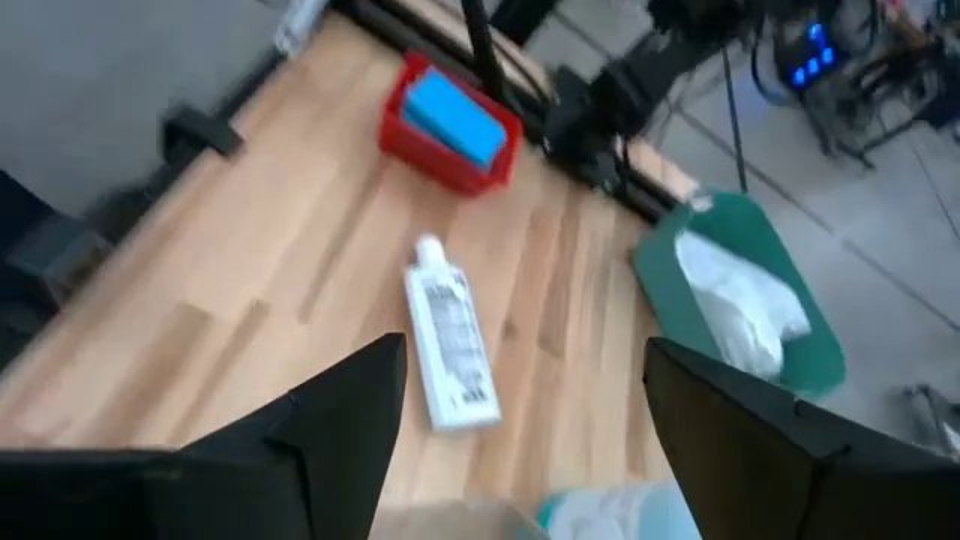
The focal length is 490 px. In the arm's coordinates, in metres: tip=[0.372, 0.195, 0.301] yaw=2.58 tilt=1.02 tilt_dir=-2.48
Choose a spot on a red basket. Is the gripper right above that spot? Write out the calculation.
Red basket: at (408, 143)
Spot straight below the gripper: (274, 509)
Error right in the picture ≈ 0.050 m
Error up in the picture ≈ 0.347 m
Picture right, in the arm's axes = (cos(yaw), sin(yaw)) = (cos(2.58), sin(2.58)) = (-0.846, 0.533)
Picture up, in the arm's axes = (-sin(yaw), cos(yaw)) = (-0.533, -0.846)
Move = error right × picture right + error up × picture up = 0.050 × (-0.846, 0.533) + 0.347 × (-0.533, -0.846) = (-0.227, -0.267) m
Target = tip + move = (0.372, 0.195) + (-0.227, -0.267) = (0.145, -0.072) m
Distance to move = √((-0.227)² + (-0.267)²) = 0.350 m
Lined up (within 0.02 m)? 0.350 ≥ 0.02, so no
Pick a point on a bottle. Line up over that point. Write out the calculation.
Bottle: at (455, 366)
Spot straight below the gripper: (274, 509)
Error right in the picture ≈ 0.118 m
Error up in the picture ≈ 0.117 m
Picture right, in the arm's axes = (cos(yaw), sin(yaw)) = (cos(2.58), sin(2.58)) = (-0.846, 0.533)
Picture up, in the arm's axes = (-sin(yaw), cos(yaw)) = (-0.533, -0.846)
Move = error right × picture right + error up × picture up = 0.118 × (-0.846, 0.533) + 0.117 × (-0.533, -0.846) = (-0.162, -0.036) m
Target = tip + move = (0.372, 0.195) + (-0.162, -0.036) = (0.210, 0.159) m
Distance to move = √((-0.162)² + (-0.036)²) = 0.166 m
Lined up to begin with (within 0.02 m)? 0.166 ≥ 0.02, so no
